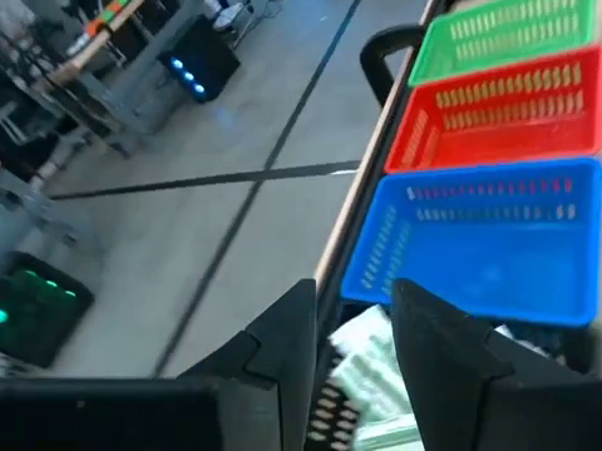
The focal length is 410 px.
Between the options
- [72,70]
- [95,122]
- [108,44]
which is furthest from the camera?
[95,122]

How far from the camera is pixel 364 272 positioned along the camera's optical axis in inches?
11.92

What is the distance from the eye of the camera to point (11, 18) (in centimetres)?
306.7

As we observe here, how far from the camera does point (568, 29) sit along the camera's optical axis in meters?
0.380

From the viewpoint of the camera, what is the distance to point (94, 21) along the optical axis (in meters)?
3.020

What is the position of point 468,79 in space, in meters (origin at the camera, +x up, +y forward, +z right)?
(0.130, 0.356, 0.150)

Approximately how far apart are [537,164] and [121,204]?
3.246 meters

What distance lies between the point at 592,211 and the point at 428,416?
203 mm

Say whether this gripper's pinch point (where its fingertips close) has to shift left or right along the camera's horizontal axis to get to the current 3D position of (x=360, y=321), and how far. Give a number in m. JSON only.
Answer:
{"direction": "right", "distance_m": 0.025}

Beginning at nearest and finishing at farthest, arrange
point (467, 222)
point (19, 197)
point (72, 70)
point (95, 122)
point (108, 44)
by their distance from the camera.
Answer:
point (467, 222) < point (19, 197) < point (72, 70) < point (108, 44) < point (95, 122)

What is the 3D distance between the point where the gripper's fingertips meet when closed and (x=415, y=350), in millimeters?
26

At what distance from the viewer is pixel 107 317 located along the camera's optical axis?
229.1 centimetres

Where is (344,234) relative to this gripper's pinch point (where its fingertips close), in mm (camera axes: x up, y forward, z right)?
(11, 270, 26)

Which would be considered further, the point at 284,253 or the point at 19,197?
the point at 19,197

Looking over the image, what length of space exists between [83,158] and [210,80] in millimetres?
1874

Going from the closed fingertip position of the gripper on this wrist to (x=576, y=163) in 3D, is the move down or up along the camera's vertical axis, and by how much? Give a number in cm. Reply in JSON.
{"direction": "up", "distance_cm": 5.9}

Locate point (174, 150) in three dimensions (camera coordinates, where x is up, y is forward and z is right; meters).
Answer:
(0.575, 3.178, -0.967)

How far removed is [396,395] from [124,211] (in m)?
3.104

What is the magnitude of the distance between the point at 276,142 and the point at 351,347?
223.4cm

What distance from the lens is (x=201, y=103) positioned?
3480 millimetres

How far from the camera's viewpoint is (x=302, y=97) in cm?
257.5

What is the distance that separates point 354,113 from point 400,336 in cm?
216.4

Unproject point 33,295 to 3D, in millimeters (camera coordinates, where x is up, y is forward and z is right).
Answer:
(-382, 2269, -1465)

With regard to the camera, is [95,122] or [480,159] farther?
[95,122]

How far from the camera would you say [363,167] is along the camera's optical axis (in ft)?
1.415

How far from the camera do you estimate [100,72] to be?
3179mm

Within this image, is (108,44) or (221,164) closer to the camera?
(221,164)
